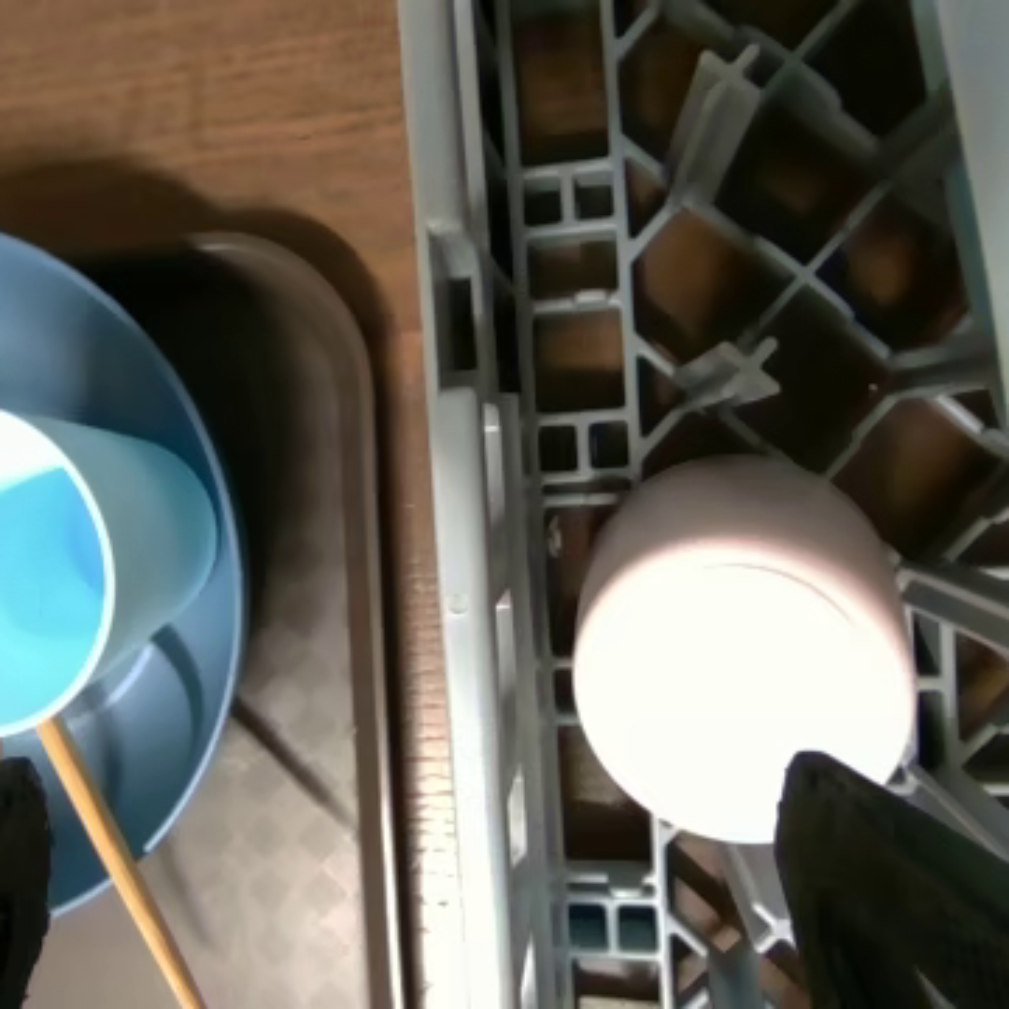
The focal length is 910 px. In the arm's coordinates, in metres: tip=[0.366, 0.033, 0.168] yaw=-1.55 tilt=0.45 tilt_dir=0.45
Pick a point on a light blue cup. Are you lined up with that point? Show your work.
Light blue cup: at (18, 536)
Going straight down, the gripper lands at: (474, 677)
Offset right in the picture ≈ -0.149 m
Offset up in the picture ≈ 0.019 m
Picture right, in the arm's axes = (cos(yaw), sin(yaw)) = (cos(-1.55), sin(-1.55)) = (0.021, -1.000)
Picture up, in the arm's axes = (-sin(yaw), cos(yaw)) = (1.000, 0.021)
Move = offset right × picture right + offset up × picture up = -0.149 × (0.021, -1.000) + 0.019 × (1.000, 0.021) = (0.016, 0.149) m
Target = tip + move = (0.366, 0.033) + (0.016, 0.149) = (0.382, 0.182) m
Length of the move = √(0.016² + 0.149²) = 0.150 m
Lined up (within 0.02 m)? 0.150 ≥ 0.02, so no
